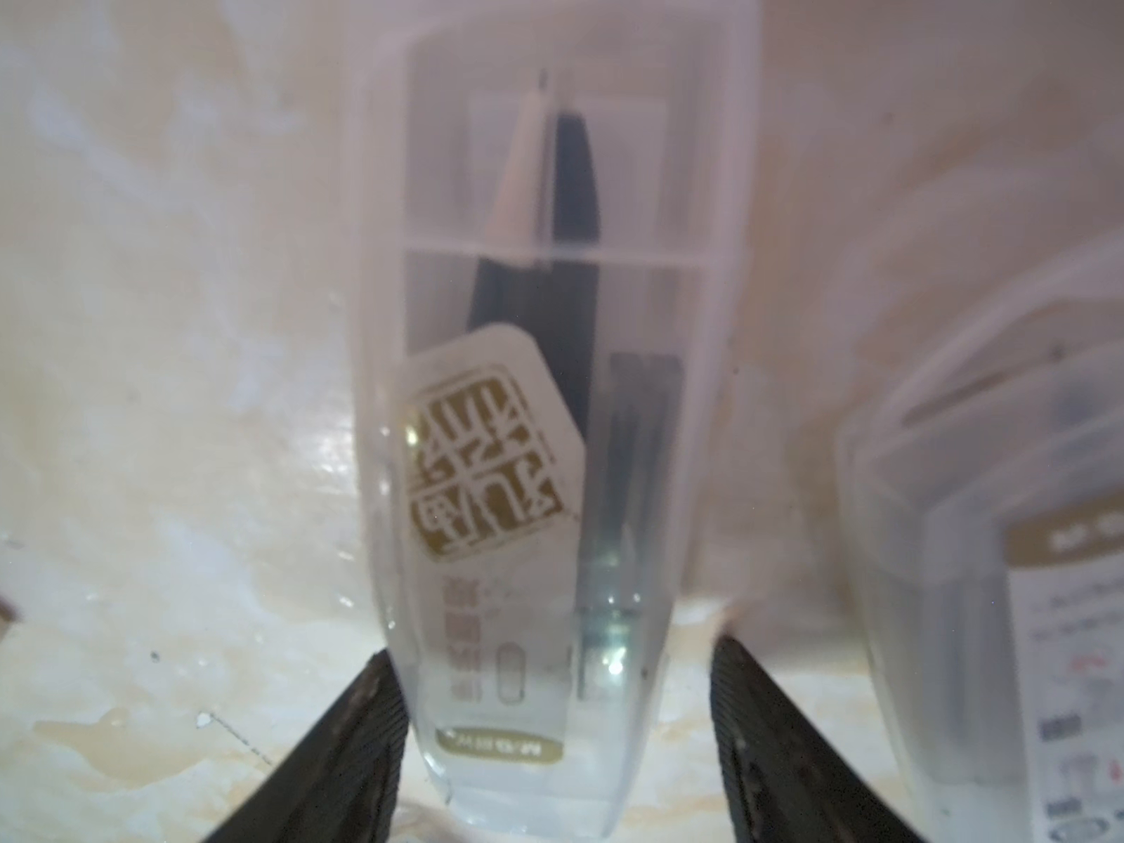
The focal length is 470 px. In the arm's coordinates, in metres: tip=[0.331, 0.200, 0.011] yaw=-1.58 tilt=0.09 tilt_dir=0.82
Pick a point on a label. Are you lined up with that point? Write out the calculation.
Label: pixel (1120, 753)
Spot straight below the gripper: (564, 662)
Offset right in the image: about 0.082 m
Offset up in the image: about 0.015 m (measured in the arm's xy plane; from this camera angle, the point appears below the landing spot)
Image right, in the arm's axes = (cos(yaw), sin(yaw)) = (cos(-1.58), sin(-1.58)) = (-0.009, -1.000)
Image up, in the arm's axes = (-sin(yaw), cos(yaw)) = (1.000, -0.009)
Move = offset right * image right + offset up * image up = 0.082 * (-0.009, -1.000) + 0.015 * (1.000, -0.009) = (0.014, -0.082) m
New position = tip + move = (0.331, 0.200) + (0.014, -0.082) = (0.345, 0.118) m
Length of the move = sqrt(0.014^2 + (-0.082)^2) = 0.083 m
Lined up (within 0.02 m)? 0.083 >= 0.02, so no
